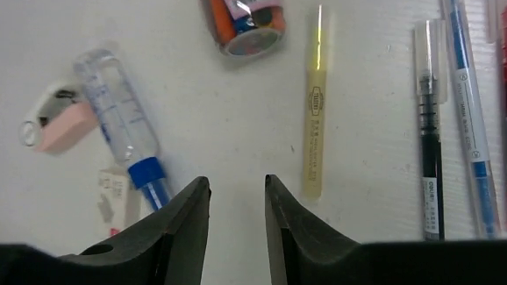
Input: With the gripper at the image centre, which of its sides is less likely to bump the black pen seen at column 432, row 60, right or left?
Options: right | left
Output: left
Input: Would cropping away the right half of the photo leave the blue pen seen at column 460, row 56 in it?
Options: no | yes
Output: no
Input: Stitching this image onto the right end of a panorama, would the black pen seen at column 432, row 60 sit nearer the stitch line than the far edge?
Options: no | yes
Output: no
